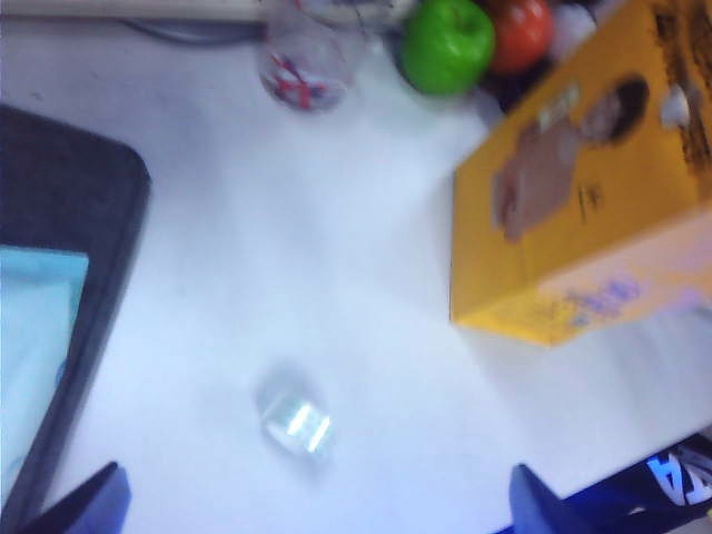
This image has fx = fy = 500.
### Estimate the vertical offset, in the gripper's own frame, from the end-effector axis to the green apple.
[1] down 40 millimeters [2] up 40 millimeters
2

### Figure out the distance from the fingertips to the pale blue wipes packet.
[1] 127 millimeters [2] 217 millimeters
2

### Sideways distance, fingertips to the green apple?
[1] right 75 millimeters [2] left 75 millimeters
1

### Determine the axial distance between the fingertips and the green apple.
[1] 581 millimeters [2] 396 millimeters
2

